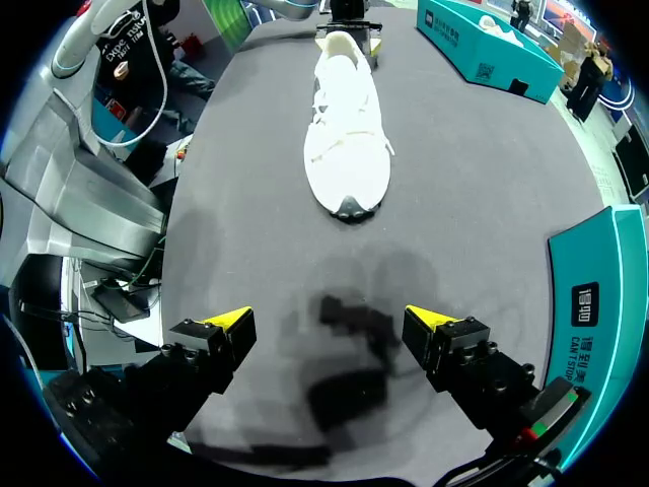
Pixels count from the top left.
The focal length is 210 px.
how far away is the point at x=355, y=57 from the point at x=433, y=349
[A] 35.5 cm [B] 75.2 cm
A
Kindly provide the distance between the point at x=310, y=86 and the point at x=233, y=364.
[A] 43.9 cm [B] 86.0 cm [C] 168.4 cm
A
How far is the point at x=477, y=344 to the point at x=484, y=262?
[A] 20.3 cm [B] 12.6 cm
A
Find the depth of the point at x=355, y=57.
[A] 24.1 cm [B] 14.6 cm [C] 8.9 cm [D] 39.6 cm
A
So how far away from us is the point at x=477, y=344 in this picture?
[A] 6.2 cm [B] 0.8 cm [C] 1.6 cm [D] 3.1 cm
A
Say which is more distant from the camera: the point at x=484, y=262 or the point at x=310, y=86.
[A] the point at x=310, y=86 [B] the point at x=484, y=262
A
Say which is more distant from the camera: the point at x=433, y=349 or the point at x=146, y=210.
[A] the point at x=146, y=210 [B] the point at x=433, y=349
A
